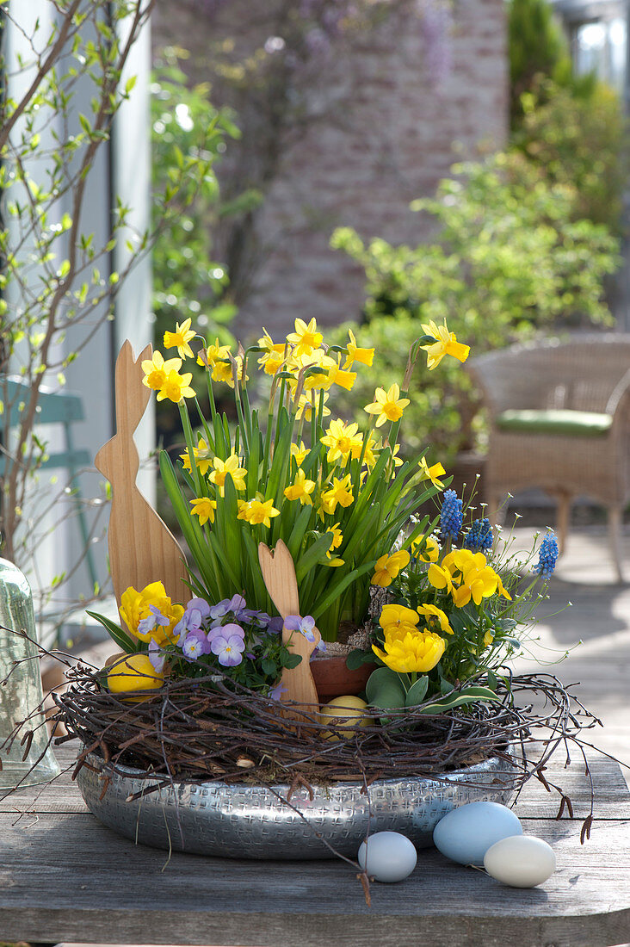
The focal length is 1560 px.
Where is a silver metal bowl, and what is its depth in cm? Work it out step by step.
Location: (278, 820)
Opposite edges: (95, 815), (513, 796)
Apparent span = √((513 − 95)² + (815 − 796)²) = 418 px
True span ≈ 37.1 cm
Depth = focal length × true span / apparent span = 1560 × 37.1 / 418 = 138.5 cm
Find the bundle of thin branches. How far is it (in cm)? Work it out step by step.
Location: (302, 737)
Opposite edges: (67, 729), (598, 721)
Apparent span = √((598 − 67)² + (729 − 721)²) = 531 px
True span ≈ 47.5 cm
Depth = focal length × true span / apparent span = 1560 × 47.5 / 531 = 139.5 cm
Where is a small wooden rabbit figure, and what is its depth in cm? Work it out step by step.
Location: (129, 504)
Opposite edges: (123, 343), (148, 584)
Apparent span = √((148 − 123)² + (584 − 343)²) = 242 px
True span ≈ 24.0 cm
Depth = focal length × true span / apparent span = 1560 × 24.0 / 242 = 154.7 cm
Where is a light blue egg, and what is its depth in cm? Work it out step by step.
Location: (473, 831)
Opposite edges: (435, 845), (516, 815)
Apparent span = √((516 − 435)² + (845 − 815)²) = 86 px
True span ≈ 7.7 cm
Depth = focal length × true span / apparent span = 1560 × 7.7 / 86 = 139.7 cm
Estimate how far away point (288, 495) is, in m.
1.443
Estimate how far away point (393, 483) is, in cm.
152.9
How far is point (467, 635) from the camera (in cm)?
148.3
